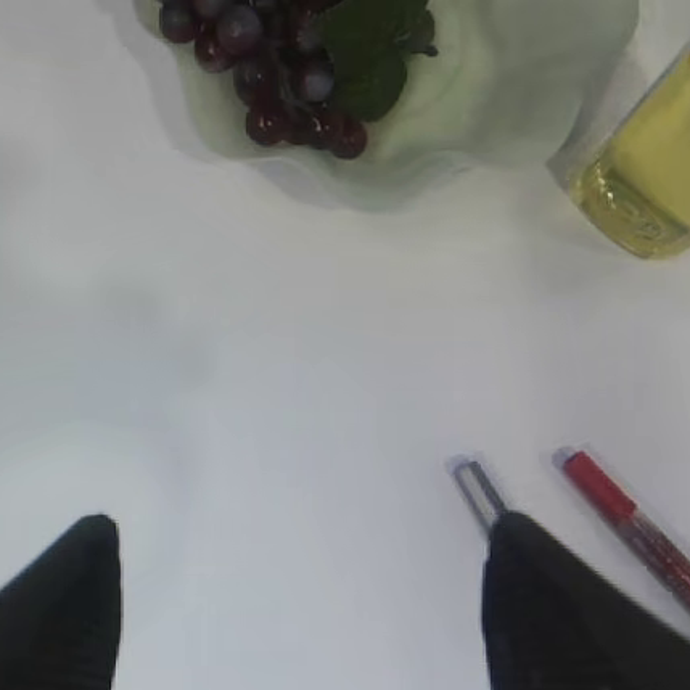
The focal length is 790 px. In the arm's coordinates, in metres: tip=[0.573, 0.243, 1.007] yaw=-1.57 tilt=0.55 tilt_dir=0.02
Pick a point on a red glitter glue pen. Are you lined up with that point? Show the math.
Red glitter glue pen: pixel (674, 570)
Going straight down, the gripper lands at: (299, 529)
Error right in the image: about 0.162 m
Error up in the image: about -0.015 m
Image right, in the arm's axes = (cos(yaw), sin(yaw)) = (cos(-1.57), sin(-1.57)) = (0.001, -1.000)
Image up, in the arm's axes = (-sin(yaw), cos(yaw)) = (1.000, 0.001)
Move = error right * image right + error up * image up = 0.162 * (0.001, -1.000) + (-0.015) * (1.000, 0.001) = (-0.015, -0.162) m
New position = tip + move = (0.573, 0.243) + (-0.015, -0.162) = (0.558, 0.081) m
Length of the move = sqrt((-0.015)^2 + (-0.162)^2) = 0.163 m
Lined up (within 0.02 m)? 0.163 >= 0.02, so no
